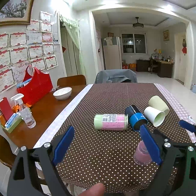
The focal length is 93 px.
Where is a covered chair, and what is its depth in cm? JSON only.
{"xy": [115, 76], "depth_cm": 111.0}
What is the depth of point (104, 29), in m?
3.65
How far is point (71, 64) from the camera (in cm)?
227.3
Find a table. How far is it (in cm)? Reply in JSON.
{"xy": [45, 108], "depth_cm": 59.8}
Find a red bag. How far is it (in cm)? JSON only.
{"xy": [35, 87], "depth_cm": 70.2}
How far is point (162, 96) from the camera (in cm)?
58.8
